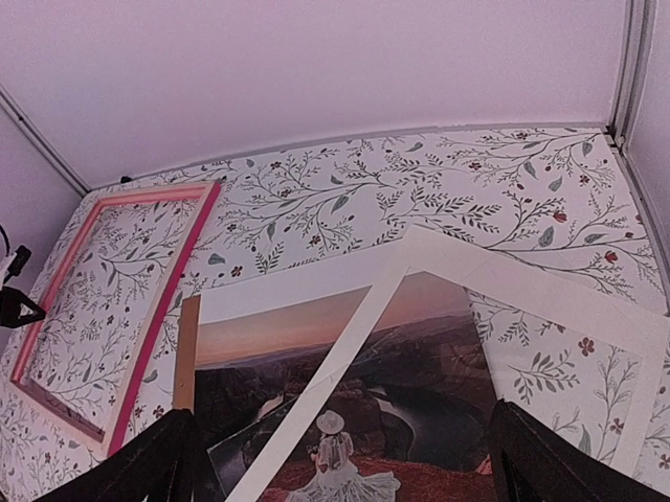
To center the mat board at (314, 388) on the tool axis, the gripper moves 22 mm to the left and 165 mm down.
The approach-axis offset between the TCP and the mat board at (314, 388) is 168 mm.
